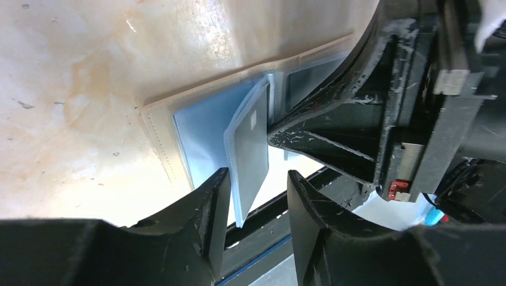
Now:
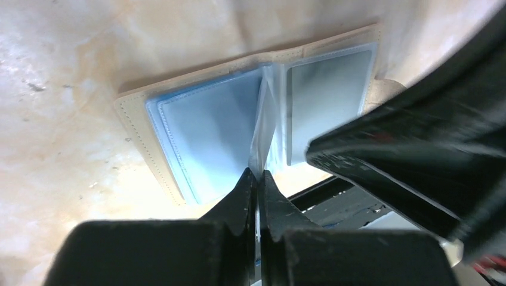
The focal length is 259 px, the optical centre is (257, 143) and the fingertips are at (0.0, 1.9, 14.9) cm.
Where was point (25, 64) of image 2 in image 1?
[17, 81]
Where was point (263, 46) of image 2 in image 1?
[264, 58]
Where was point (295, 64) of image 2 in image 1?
[293, 71]
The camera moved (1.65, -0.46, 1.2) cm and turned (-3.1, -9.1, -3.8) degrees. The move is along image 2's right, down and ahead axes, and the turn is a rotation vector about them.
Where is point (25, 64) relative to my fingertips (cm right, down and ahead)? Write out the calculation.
Match in image 1: (17, 81)
Lens distortion: small
With the camera's turn undone = (17, 81) rotated by (3.1, 9.1, 3.8) degrees = (86, 61)
Parallax in x = 86 - 25 = 61 px
Pixels from centre = 86 - 257 = -171 px
Depth = (focal length * move right - pixels from centre * move ahead) / parallax = (259 * 1.65 - (-171) * 1.2) / 61 = (427.35 - (-205.2)) / 61 = 632.55 / 61 = 10.4 cm
Right of the camera = (x - centre x) * depth / focal length = (25 - 257) * 10.4 / 259 = -9.3 cm
Down from the camera = (y - centre y) * depth / focal length = (64 - 143) * 10.4 / 259 = -3.2 cm
From the fingertips = (right, down, depth) - fingertips = (-9.3, -3.2, 10.4) - (0.0, 1.9, 14.9) = (-9.3, -5.1, -4.5) cm
Between the fingers? no
